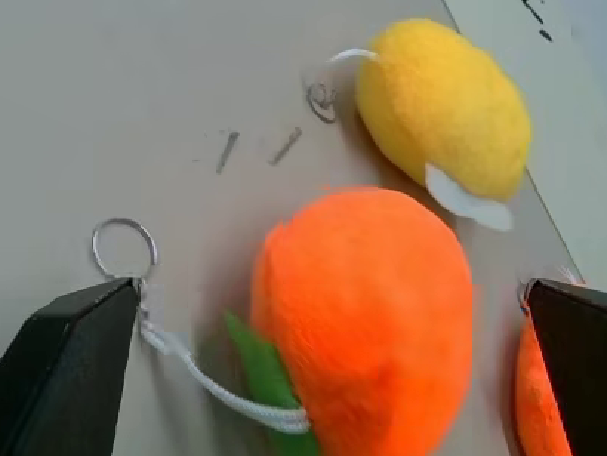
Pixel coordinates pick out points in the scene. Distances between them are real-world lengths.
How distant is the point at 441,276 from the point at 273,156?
2.76 inches

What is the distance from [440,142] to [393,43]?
1.73 inches

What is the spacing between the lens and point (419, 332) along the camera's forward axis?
0.466 feet

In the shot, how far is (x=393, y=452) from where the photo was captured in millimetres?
139

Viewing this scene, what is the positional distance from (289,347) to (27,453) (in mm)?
83

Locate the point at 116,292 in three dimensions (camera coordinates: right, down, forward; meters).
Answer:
(-0.030, 0.010, 0.092)

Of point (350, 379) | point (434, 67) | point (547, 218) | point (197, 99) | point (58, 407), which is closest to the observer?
point (58, 407)

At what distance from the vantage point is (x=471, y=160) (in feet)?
0.78

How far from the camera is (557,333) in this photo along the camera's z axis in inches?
3.74

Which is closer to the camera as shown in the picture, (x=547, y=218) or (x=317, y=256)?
(x=317, y=256)

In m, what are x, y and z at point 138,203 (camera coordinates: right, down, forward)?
(-0.041, -0.006, 0.145)

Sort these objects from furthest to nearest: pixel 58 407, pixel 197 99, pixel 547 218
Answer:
pixel 547 218 > pixel 197 99 > pixel 58 407

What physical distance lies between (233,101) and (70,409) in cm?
13.6

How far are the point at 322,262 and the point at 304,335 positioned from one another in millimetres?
18

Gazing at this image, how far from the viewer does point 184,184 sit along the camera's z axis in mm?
160

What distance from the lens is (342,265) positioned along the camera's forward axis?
0.14 m

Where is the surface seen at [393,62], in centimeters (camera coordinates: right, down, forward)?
(3.4, -6.3, 23.0)

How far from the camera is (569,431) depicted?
3.53 inches

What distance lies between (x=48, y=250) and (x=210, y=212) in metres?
0.05

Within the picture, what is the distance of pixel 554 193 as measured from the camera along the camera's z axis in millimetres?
420

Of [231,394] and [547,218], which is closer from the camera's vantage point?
[231,394]

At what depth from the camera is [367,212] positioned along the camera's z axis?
15.5 cm

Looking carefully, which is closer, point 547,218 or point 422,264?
point 422,264
